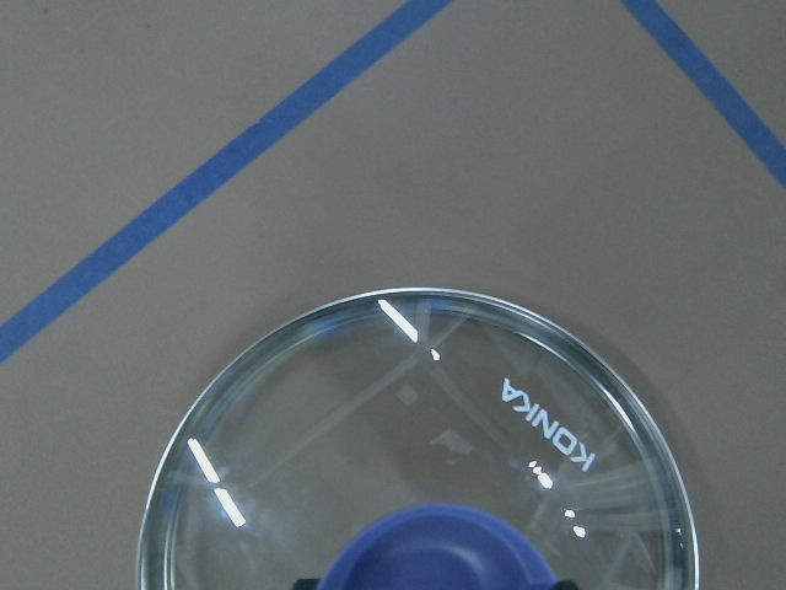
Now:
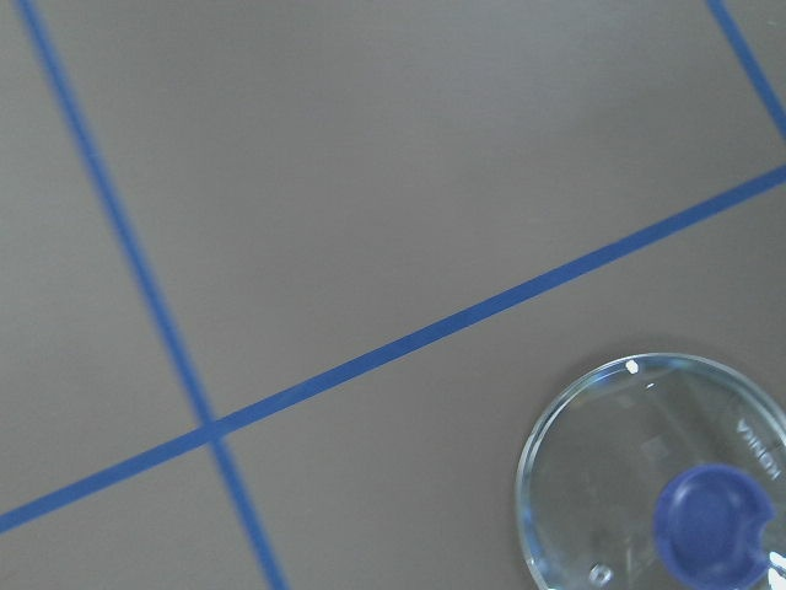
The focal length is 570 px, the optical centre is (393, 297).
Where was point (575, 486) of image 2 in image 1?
[272, 555]
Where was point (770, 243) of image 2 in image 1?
[514, 57]
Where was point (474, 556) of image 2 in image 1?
out of view
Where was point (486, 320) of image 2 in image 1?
[65, 315]
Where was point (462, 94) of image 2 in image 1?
out of view
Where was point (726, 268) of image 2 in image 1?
[449, 118]
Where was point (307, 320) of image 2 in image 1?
out of view
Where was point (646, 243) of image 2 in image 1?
[306, 112]
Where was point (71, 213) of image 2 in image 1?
out of view
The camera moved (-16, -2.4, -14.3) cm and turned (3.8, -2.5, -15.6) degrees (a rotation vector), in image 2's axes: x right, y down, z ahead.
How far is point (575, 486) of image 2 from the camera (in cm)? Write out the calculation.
Same point in image 1: (272, 555)
Lens distortion: small
Without the rotation = (272, 555) rotated by (-3.8, 2.5, 15.6) degrees = (223, 558)
Disparity in x = 223 - 575 = -352 px
Pixels from centre = 223 - 393 = -170 px
Depth = (focal length * move right - pixels from centre * move ahead) / disparity = (570 * (-16) - (-170) * (-14.3)) / (-352) = (-9120 - 2431) / (-352) = -11551 / (-352) = 32.8 cm
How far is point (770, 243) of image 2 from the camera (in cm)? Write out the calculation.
Same point in image 1: (514, 57)
Lens distortion: small
Without the rotation = (514, 57) rotated by (-3.8, 2.5, 15.6) degrees = (592, 141)
Disparity in x = 592 - 770 = -178 px
Pixels from centre = 592 - 393 = 199 px
Depth = (focal length * move right - pixels from centre * move ahead) / disparity = (570 * (-16) - 199 * (-14.3)) / (-178) = (-9120 - (-2845.7)) / (-178) = -6274.3 / (-178) = 35.2 cm
